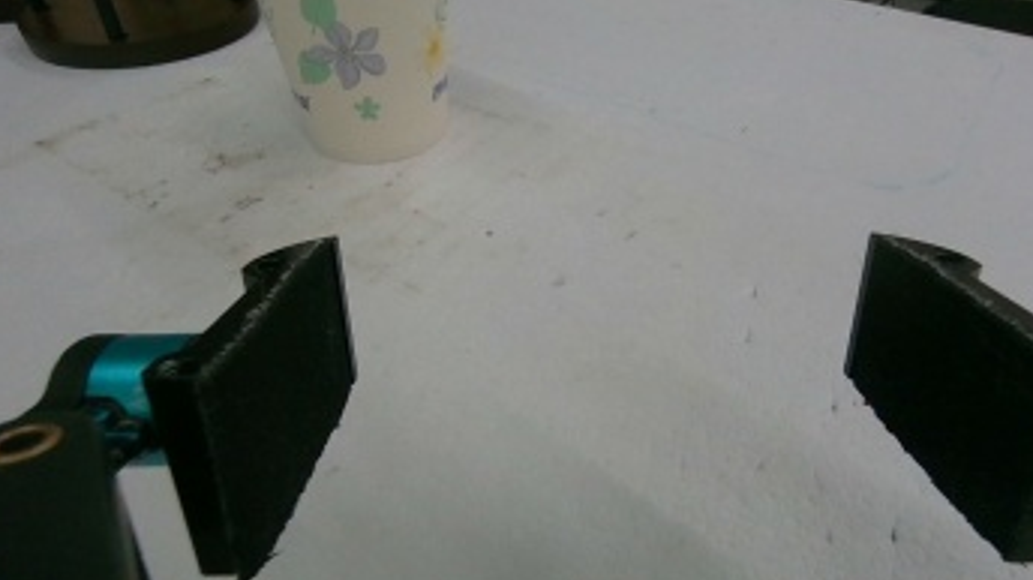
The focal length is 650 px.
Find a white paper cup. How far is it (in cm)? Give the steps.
Position in the image: (352, 1)
Edges: (280, 55), (445, 55)
Size in the image = 445 - 280 = 165 px
True size ≈ 5.3 cm
Depth = focal length · true size / size in the image = 650 · 5.3 / 165 = 20.9 cm
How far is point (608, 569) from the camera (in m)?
0.124
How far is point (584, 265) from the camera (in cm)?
19.0
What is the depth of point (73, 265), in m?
0.189
